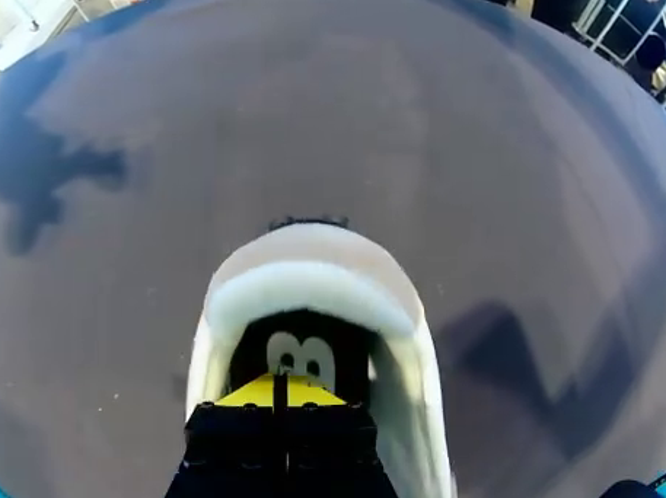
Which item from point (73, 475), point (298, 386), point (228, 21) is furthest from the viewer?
point (228, 21)

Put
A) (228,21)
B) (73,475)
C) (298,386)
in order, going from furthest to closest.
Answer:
1. (228,21)
2. (73,475)
3. (298,386)

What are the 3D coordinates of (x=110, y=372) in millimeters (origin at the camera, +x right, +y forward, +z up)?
(-145, 154, -84)

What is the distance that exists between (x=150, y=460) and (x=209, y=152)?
0.218 metres

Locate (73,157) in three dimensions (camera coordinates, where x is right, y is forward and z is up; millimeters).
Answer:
(-219, 188, 83)

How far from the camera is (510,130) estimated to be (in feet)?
0.683

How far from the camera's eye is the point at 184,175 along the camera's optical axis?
0.186 metres

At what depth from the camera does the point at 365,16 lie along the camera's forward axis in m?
0.232

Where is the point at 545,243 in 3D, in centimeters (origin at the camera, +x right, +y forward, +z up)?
(15.8, 18.8, 0.4)

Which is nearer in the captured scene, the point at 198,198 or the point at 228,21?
the point at 198,198

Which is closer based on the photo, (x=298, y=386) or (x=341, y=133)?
(x=298, y=386)

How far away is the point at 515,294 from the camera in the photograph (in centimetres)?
17.9

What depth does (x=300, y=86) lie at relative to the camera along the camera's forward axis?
20.6 centimetres

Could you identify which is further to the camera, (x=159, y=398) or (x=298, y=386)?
(x=159, y=398)

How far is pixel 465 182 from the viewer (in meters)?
0.194

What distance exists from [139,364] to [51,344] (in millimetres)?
90

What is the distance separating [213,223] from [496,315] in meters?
0.188

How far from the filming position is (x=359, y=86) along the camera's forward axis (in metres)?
0.208

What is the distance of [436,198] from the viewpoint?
7.47 inches

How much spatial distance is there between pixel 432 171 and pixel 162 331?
7.90 inches

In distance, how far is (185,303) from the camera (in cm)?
16.8

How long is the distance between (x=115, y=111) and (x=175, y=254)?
154 millimetres

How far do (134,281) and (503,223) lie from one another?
249mm
